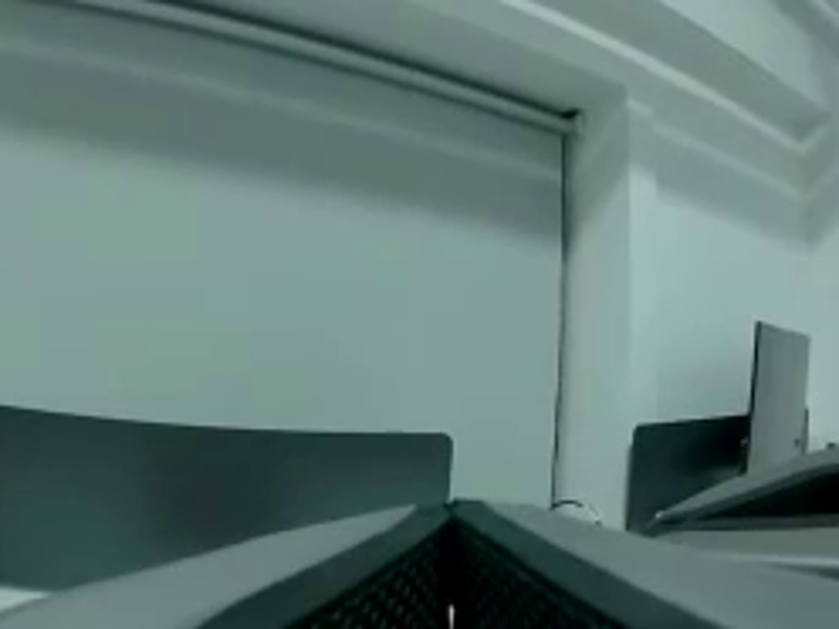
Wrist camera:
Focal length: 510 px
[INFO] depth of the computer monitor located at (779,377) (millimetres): 995
